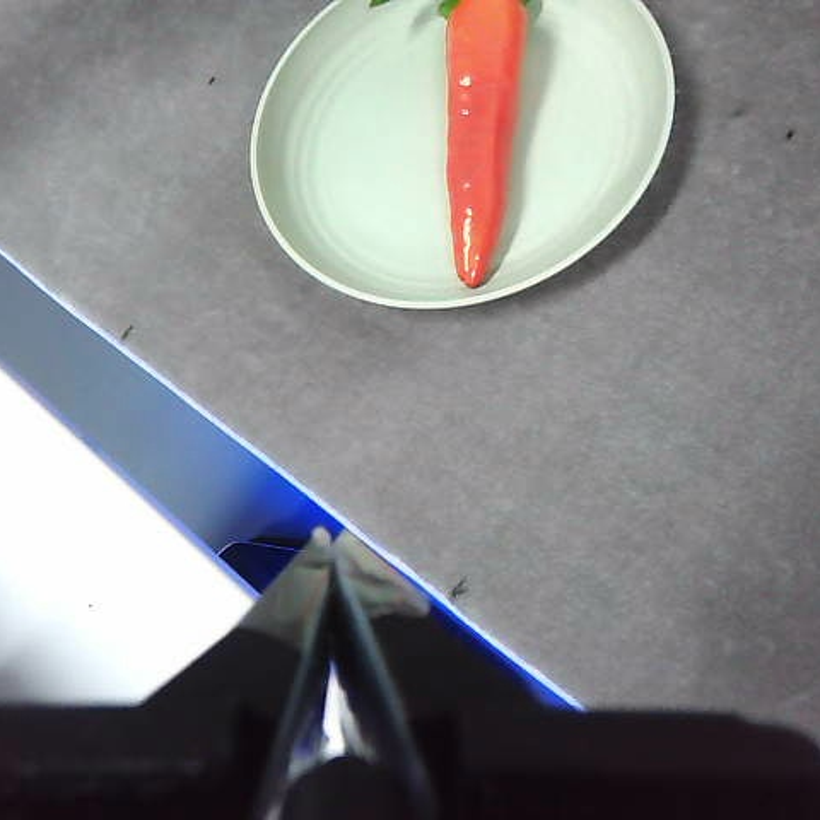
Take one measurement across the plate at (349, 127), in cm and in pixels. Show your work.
Physical size ≈ 19.3 cm
Edges: (251, 154), (661, 154)
Size in the image = 661 − 251 = 410 px
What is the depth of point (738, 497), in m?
0.304
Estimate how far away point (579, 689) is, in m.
0.301
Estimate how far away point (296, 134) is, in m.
0.408
